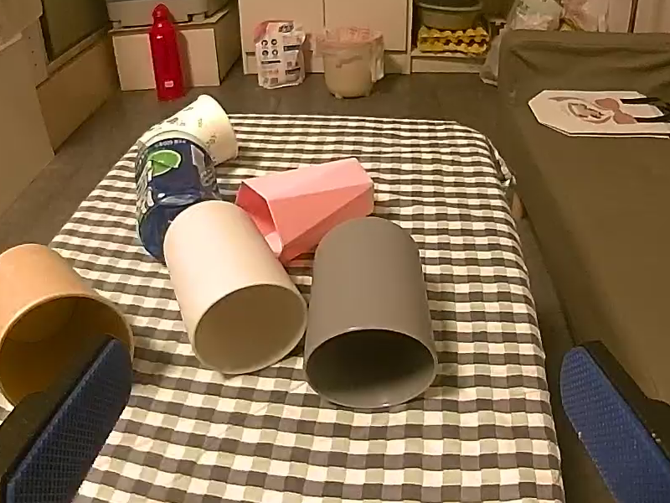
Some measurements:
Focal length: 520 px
approx. length of the white paper cup at (x=244, y=313) (millimetres) = 112
the grey cup at (x=370, y=329) span across (millimetres) = 63
the grey cup at (x=370, y=329) estimated length (millimetres) = 112
